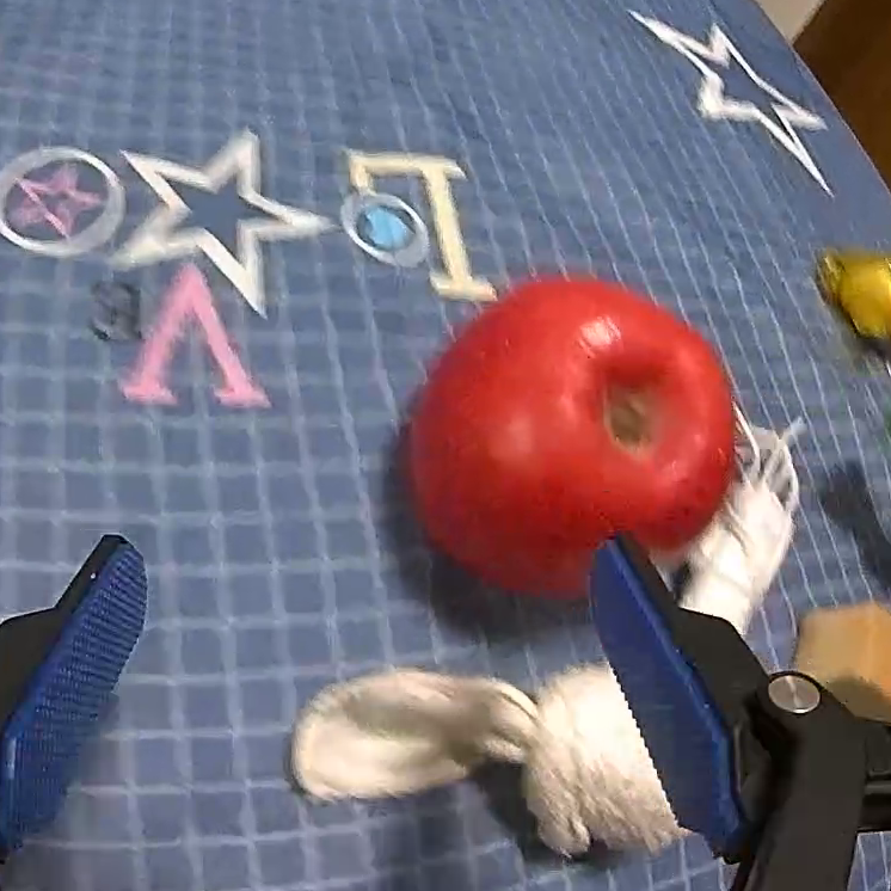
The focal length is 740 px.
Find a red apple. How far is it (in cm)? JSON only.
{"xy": [570, 423], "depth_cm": 14.0}
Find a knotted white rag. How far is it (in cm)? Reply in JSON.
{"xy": [398, 730], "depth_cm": 14.3}
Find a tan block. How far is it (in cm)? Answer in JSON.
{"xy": [855, 650], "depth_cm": 16.5}
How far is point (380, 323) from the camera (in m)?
0.21
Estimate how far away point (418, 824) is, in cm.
14.1
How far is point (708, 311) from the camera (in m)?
0.26
